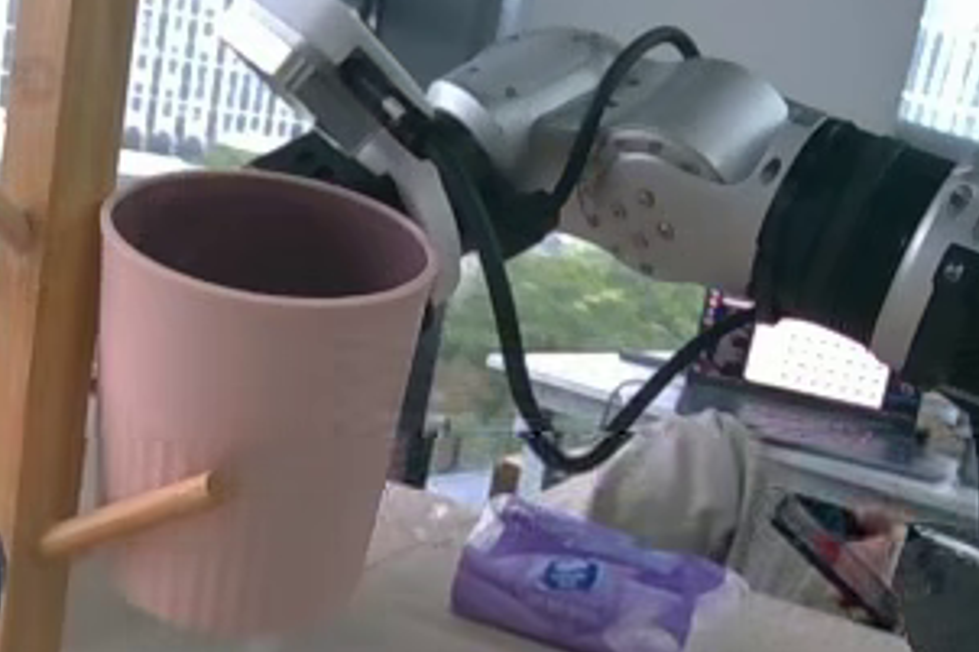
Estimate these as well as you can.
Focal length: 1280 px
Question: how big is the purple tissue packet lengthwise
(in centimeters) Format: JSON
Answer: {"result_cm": 11.9}

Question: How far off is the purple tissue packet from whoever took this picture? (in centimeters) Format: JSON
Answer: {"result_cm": 62.5}

